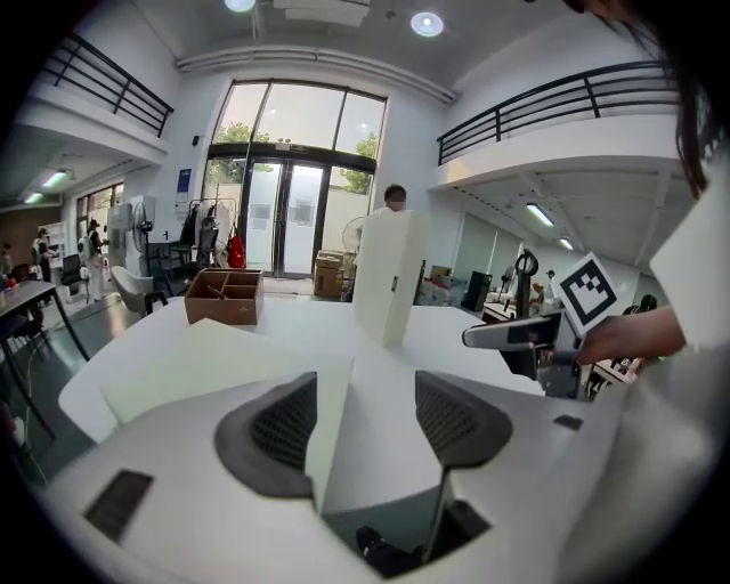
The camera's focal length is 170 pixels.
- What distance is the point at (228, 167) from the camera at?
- about 240 centimetres
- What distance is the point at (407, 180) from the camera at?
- about 314 centimetres
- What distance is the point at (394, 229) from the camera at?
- about 37 centimetres
